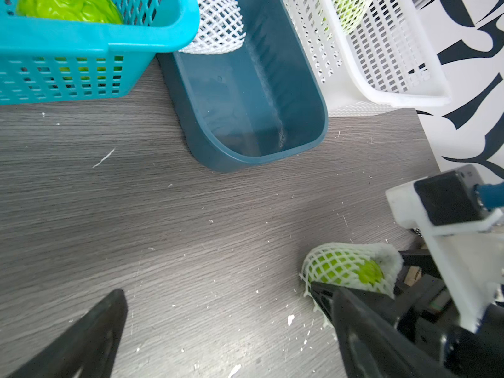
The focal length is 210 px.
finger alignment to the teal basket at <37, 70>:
12 centimeters left, 9 centimeters up
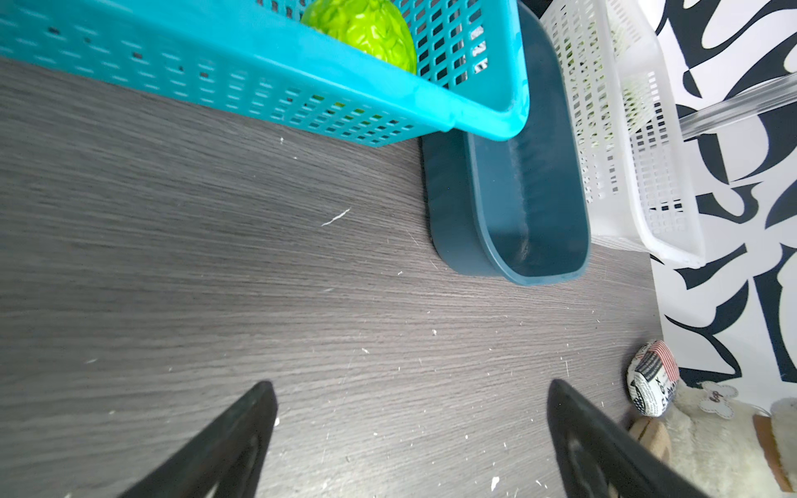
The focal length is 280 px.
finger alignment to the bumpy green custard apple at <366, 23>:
2 centimeters left, 12 centimeters up
